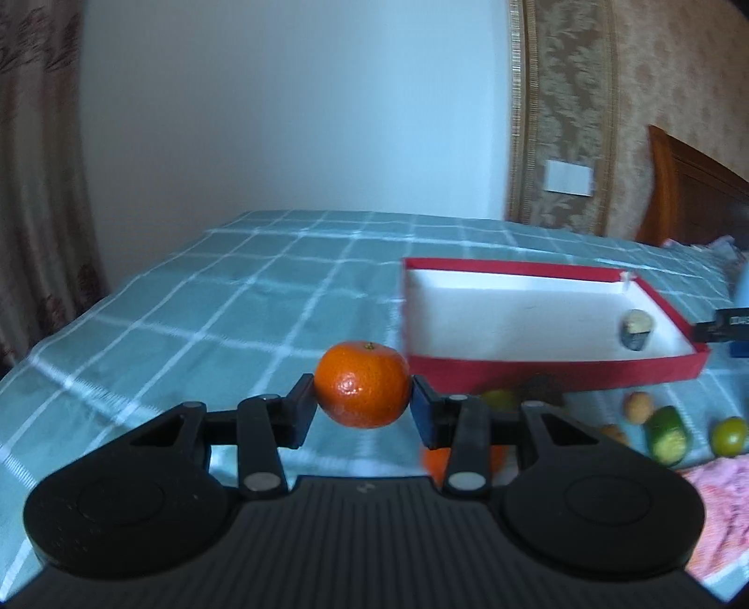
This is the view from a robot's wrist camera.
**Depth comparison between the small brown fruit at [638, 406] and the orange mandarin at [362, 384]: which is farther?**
The small brown fruit.

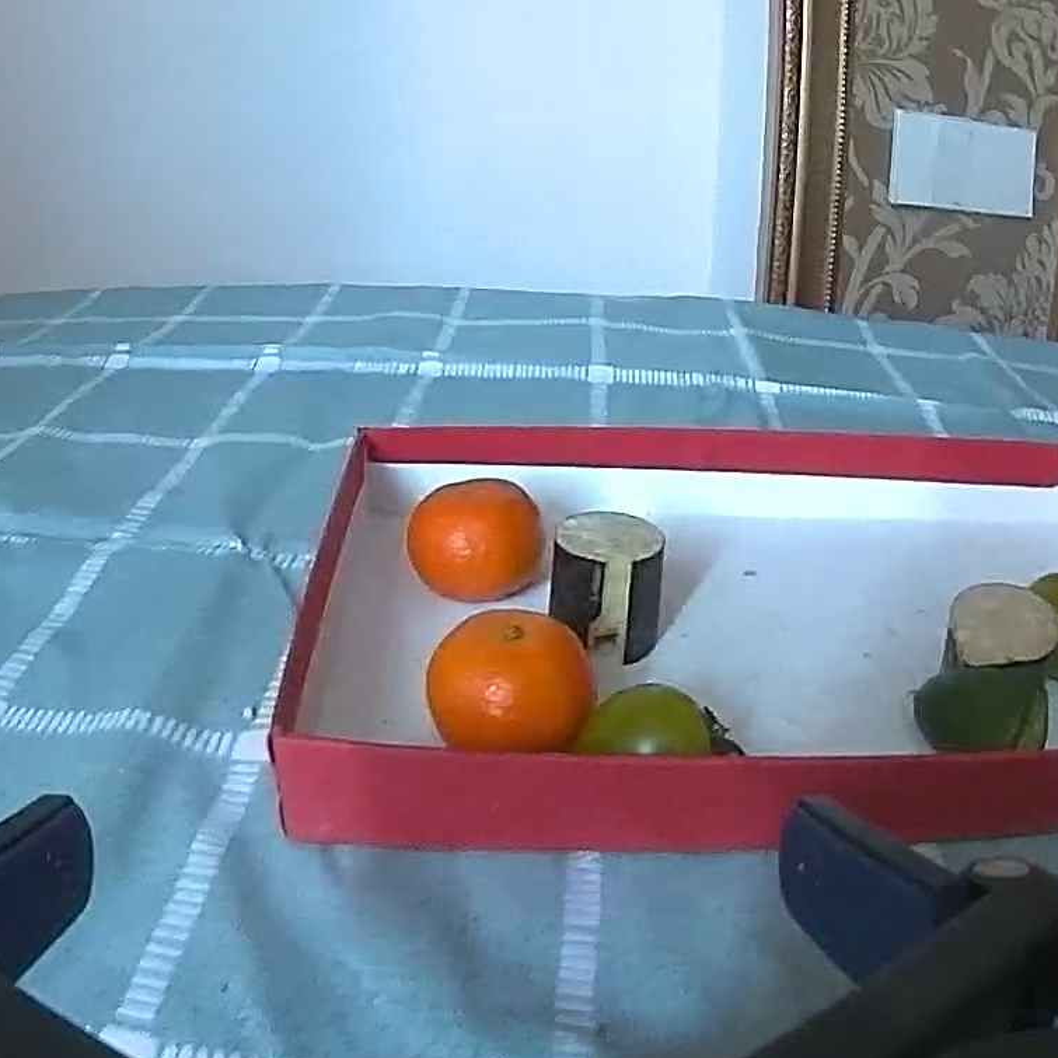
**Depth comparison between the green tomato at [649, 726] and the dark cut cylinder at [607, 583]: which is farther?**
The dark cut cylinder.

